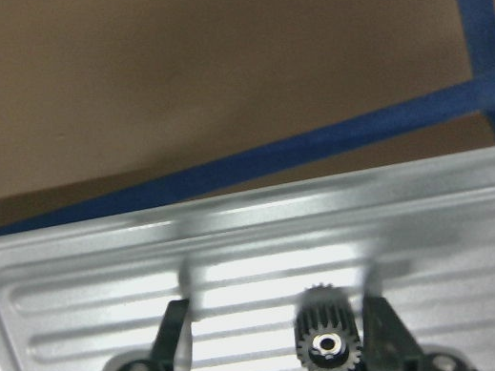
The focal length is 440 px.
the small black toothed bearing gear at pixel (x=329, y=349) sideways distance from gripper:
18 millimeters to the right.
